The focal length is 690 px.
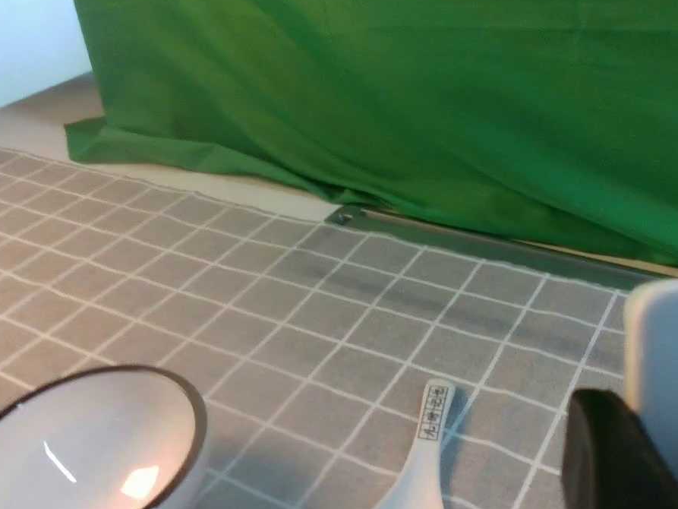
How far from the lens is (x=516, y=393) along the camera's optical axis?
0.38m

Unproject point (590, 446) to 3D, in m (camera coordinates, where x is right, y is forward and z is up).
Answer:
(0.033, 0.088, -0.025)

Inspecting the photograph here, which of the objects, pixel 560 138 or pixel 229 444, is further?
pixel 560 138

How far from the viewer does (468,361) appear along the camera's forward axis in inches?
16.21

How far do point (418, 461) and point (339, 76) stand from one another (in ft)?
1.07

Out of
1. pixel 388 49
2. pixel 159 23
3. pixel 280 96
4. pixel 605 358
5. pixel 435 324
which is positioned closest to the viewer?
pixel 605 358

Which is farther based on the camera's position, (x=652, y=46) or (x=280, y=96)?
(x=280, y=96)

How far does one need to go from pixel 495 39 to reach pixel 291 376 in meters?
0.26

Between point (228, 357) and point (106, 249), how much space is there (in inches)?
7.48

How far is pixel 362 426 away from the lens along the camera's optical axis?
0.38 meters

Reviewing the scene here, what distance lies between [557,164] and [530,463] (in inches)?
8.70

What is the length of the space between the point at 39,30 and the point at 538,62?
77.1cm

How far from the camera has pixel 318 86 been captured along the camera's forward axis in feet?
1.89

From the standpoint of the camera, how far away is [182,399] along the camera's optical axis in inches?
13.66

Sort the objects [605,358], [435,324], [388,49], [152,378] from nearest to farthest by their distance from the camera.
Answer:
1. [152,378]
2. [605,358]
3. [435,324]
4. [388,49]

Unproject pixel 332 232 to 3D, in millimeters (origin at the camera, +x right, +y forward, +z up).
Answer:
(-5, 558, 18)

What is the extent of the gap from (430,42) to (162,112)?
1.052 feet

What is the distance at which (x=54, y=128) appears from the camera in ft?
2.71

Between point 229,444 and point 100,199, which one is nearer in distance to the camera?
point 229,444

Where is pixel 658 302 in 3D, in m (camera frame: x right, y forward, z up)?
(0.049, 0.102, -0.007)

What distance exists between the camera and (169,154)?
0.69 metres

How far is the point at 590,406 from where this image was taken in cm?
9.8

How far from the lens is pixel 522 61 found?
45.9cm
